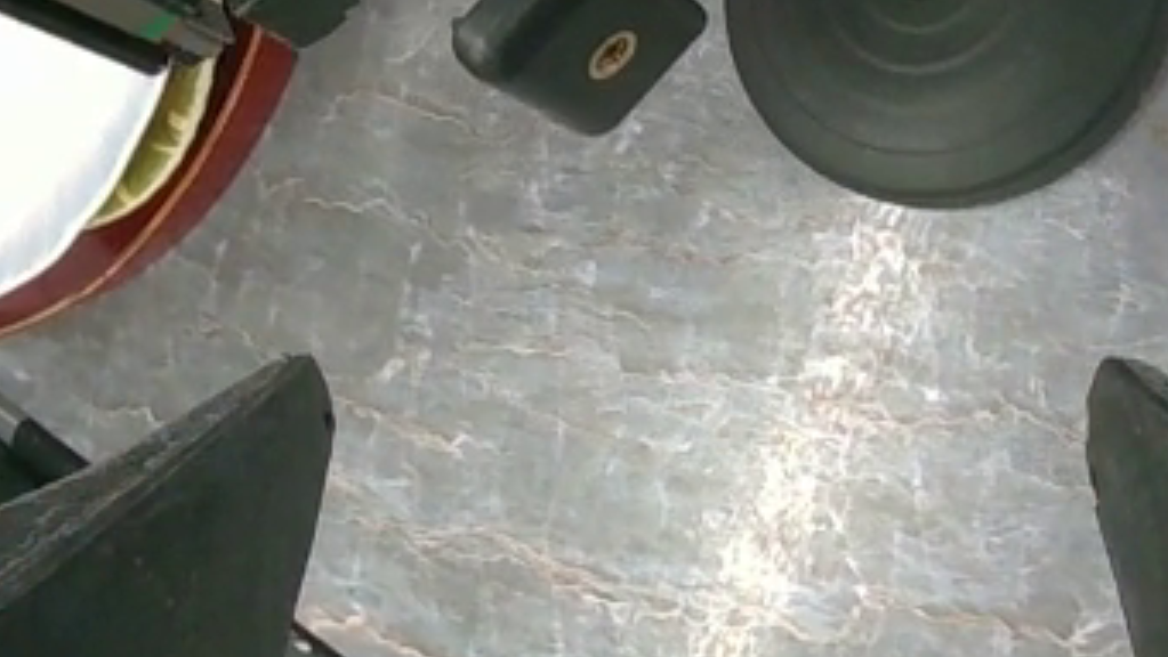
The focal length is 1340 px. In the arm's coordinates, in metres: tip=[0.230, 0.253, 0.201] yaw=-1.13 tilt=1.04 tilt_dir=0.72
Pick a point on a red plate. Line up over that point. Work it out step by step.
Red plate: pixel (107, 254)
Where the gripper would land: (1050, 373)
Gap right in the picture ≈ -0.282 m
Gap up in the picture ≈ 0.036 m
Picture right, in the arm's axes = (cos(yaw), sin(yaw)) = (cos(-1.13), sin(-1.13)) = (0.427, -0.904)
Picture up, in the arm's axes = (-sin(yaw), cos(yaw)) = (0.904, 0.427)
Move = gap right × picture right + gap up × picture up = -0.282 × (0.427, -0.904) + 0.036 × (0.904, 0.427) = (-0.088, 0.270) m
Target = tip + move = (0.230, 0.253) + (-0.088, 0.270) = (0.142, 0.523) m
Distance to move = √((-0.088)² + 0.270²) = 0.284 m
Lined up already (within 0.02 m)? 0.284 ≥ 0.02, so no
